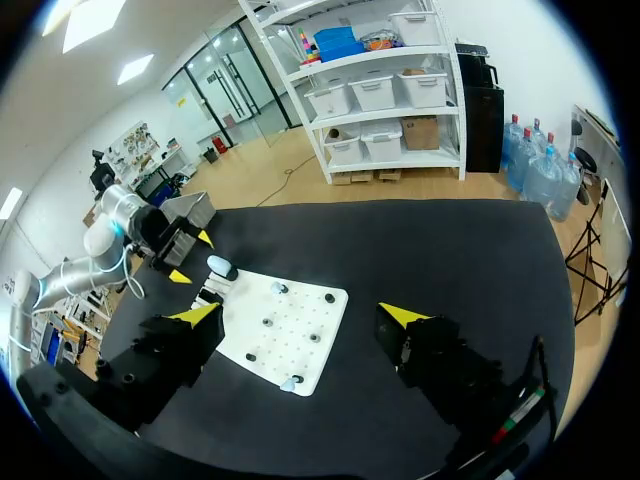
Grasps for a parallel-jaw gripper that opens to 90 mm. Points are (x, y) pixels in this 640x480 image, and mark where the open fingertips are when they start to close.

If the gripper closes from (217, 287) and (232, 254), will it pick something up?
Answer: Yes

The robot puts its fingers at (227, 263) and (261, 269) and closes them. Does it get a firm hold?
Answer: No

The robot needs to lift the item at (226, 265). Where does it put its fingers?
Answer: [[218, 281], [230, 260]]

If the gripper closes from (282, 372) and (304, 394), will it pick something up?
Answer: Yes

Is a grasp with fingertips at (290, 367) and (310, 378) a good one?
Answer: No

